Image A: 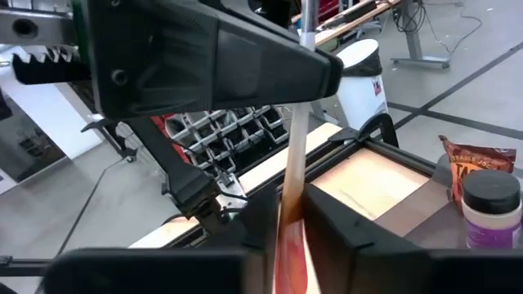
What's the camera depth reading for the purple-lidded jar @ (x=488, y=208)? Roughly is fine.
Around 26 cm.
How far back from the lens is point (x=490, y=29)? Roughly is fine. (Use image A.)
I'd say 263 cm.
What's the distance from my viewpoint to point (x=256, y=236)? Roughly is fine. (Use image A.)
6 cm from the camera.
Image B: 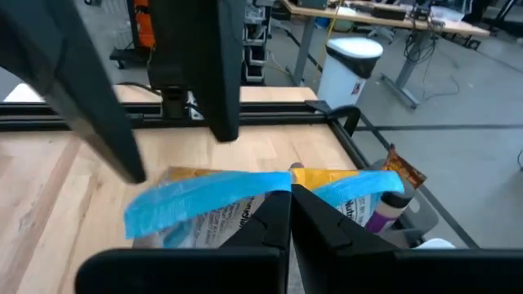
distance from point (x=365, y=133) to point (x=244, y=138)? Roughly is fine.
About 189 cm apart.
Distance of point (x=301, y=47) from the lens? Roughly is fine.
Approximately 250 cm.
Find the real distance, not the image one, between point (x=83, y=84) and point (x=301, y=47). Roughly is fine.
Approximately 264 cm.
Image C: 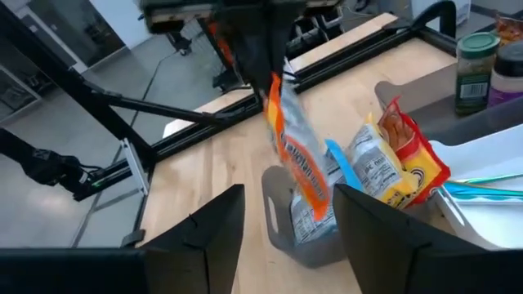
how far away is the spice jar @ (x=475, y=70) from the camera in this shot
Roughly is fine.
That's 35 cm.
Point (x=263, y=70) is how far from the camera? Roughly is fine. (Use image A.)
Point (x=263, y=70) sits about 8 cm away.
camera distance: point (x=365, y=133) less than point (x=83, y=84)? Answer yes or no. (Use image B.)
No
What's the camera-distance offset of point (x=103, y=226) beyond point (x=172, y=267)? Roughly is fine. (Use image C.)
Point (x=103, y=226) is farther by 214 cm.
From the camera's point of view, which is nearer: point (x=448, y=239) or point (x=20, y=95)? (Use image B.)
Point (x=20, y=95), it seems.
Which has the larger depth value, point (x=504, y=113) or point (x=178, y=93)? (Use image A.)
Point (x=504, y=113), I'd say.
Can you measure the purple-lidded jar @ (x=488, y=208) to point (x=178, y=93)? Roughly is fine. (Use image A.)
The distance is about 31 cm.
